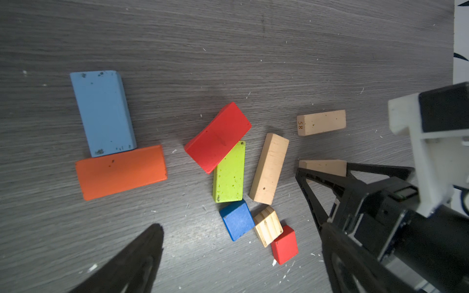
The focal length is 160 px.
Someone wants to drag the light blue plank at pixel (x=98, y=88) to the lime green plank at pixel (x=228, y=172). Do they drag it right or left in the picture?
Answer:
Right.
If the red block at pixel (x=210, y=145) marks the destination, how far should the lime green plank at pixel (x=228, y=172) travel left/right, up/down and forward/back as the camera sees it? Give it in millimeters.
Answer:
14 millimeters left / 26 millimeters up / 23 millimeters back.
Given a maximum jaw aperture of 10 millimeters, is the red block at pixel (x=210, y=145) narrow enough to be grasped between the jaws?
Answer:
No.
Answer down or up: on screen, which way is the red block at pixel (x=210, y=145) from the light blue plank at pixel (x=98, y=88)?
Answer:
Down.
